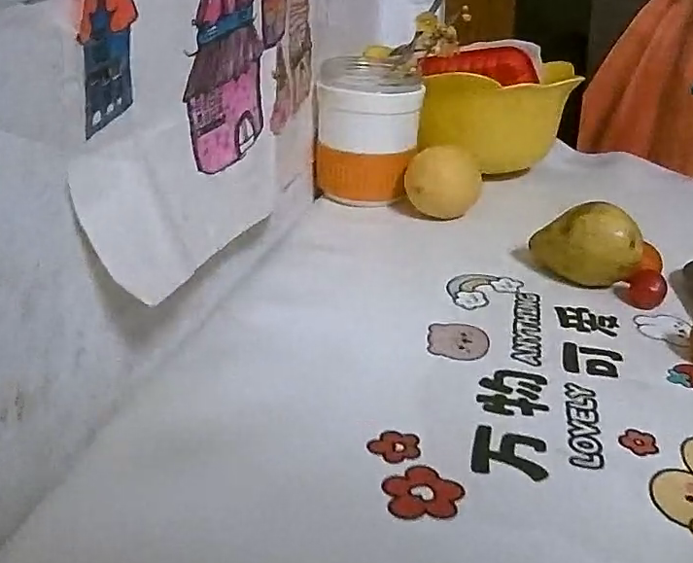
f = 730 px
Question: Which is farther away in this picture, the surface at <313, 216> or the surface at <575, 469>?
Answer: surface at <313, 216>

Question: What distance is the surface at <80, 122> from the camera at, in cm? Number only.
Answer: 26.3

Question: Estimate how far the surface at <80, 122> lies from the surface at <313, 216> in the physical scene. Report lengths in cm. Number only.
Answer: 28.6

